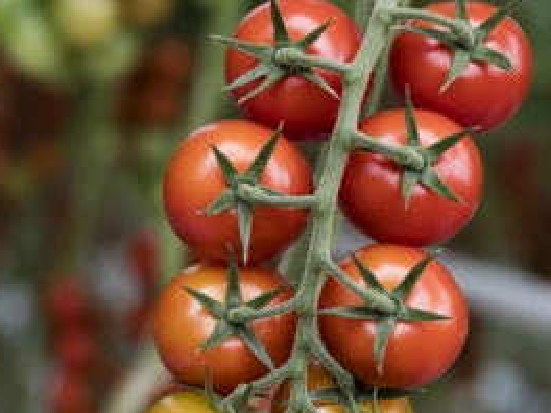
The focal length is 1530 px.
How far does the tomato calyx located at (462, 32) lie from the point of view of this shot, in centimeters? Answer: 39.6 centimeters
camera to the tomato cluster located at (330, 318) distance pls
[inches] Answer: 15.7 inches
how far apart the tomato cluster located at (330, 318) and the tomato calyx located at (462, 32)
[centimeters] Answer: 8.2 centimeters
